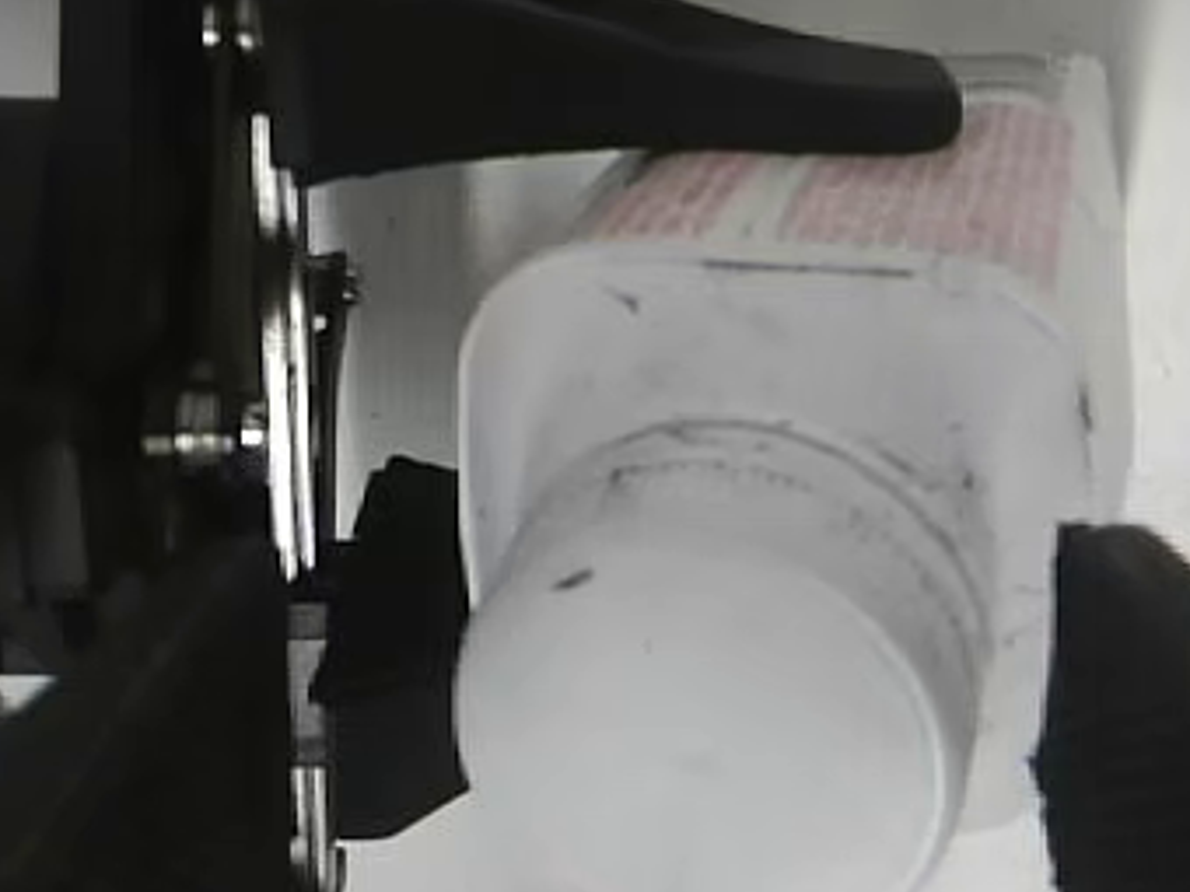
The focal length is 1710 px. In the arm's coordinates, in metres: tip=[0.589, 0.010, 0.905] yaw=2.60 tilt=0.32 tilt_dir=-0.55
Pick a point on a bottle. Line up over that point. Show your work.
Bottle: at (792, 421)
Going straight down, the gripper lands at: (676, 644)
Error right in the picture ~ 0.003 m
Error up in the picture ~ 0.008 m
Picture right, in the arm's axes = (cos(yaw), sin(yaw)) = (cos(2.60), sin(2.60)) = (-0.857, 0.516)
Picture up, in the arm's axes = (-sin(yaw), cos(yaw)) = (-0.516, -0.857)
Move = error right * picture right + error up * picture up = 0.003 * (-0.857, 0.516) + 0.008 * (-0.516, -0.857) = (-0.007, -0.005) m
Target = tip + move = (0.589, 0.010) + (-0.007, -0.005) = (0.582, 0.005) m
Distance to move = sqrt((-0.007)**2 + (-0.005)**2) = 0.009 m
Already lined up (within 0.02 m)? 0.009 < 0.02, so yes
